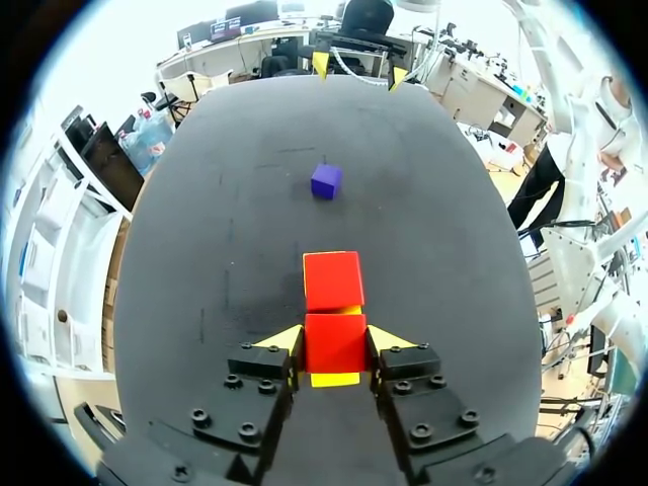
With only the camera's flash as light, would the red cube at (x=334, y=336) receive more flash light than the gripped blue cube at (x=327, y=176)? yes
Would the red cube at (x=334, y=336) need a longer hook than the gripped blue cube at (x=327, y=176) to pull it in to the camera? no
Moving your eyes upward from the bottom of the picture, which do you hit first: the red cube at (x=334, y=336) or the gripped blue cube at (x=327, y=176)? the red cube
